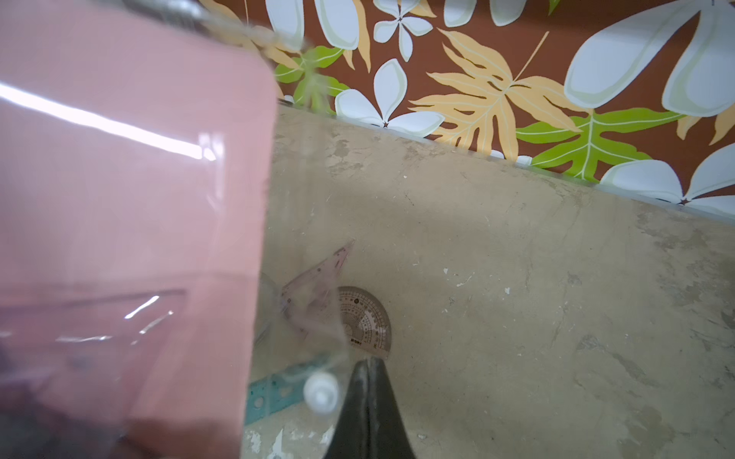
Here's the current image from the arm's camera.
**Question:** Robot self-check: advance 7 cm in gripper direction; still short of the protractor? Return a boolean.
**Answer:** true

